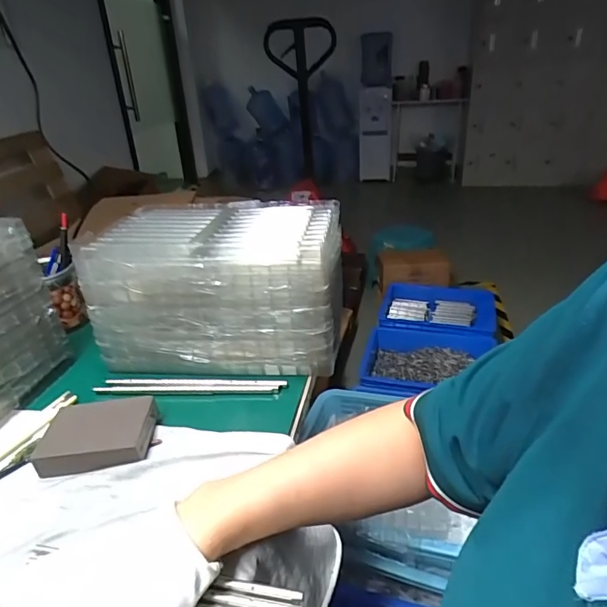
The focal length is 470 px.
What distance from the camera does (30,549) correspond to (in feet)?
1.186

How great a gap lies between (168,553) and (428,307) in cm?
161.7

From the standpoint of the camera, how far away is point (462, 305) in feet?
5.799

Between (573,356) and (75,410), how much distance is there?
1.430 feet

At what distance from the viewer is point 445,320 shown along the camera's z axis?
1740 mm

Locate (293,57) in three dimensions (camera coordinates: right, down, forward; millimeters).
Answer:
(-41, -1023, 1946)

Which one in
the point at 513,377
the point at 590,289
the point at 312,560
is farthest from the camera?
the point at 312,560

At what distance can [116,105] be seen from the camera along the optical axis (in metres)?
2.177

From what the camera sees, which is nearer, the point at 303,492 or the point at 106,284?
the point at 303,492

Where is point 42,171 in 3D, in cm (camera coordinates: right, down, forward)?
(-102.9, -52.1, 184.3)

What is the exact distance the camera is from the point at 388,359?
5.033 ft

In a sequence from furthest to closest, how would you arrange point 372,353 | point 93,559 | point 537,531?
point 372,353 > point 93,559 > point 537,531

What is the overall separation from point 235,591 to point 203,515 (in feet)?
0.183

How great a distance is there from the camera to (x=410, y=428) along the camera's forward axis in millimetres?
374

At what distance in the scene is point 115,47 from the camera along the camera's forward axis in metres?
2.059

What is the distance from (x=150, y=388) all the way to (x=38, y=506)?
0.158m

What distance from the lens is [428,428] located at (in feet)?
1.133

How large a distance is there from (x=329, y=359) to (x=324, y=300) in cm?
7.6

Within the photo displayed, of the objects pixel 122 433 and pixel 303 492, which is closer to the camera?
pixel 303 492

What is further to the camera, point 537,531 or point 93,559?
point 93,559

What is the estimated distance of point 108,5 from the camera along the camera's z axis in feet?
6.344

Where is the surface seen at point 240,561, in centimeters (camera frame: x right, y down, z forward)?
(-4.6, 18.8, 34.2)

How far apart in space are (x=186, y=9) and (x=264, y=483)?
2.368 m
